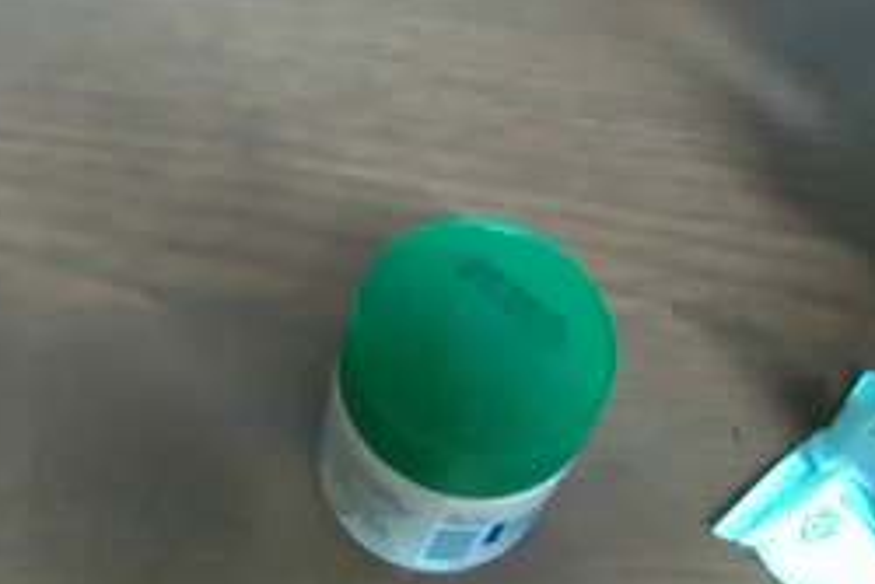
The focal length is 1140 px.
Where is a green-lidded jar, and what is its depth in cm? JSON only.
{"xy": [474, 379], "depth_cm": 26.6}
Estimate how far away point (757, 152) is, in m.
0.434
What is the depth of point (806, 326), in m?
0.390
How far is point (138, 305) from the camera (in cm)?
35.8
